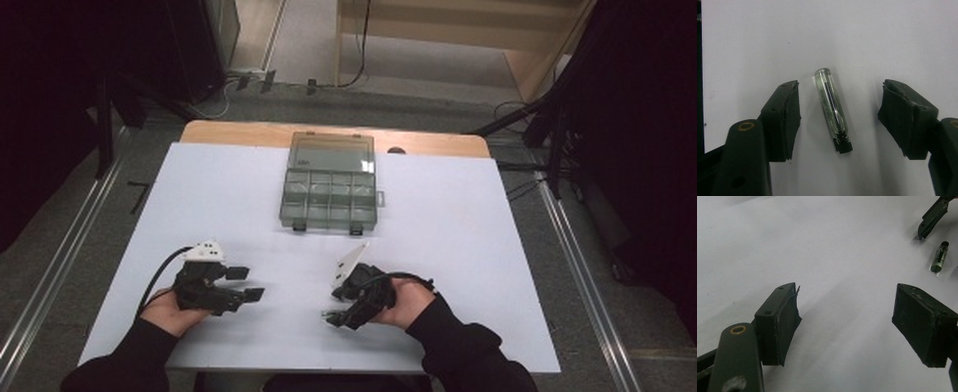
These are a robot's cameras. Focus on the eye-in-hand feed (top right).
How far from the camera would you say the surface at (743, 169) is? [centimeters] 5.0 centimeters, roughly.
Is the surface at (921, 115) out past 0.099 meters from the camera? no
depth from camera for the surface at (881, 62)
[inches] Depth: 4.5 inches.
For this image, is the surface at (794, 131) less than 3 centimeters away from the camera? no
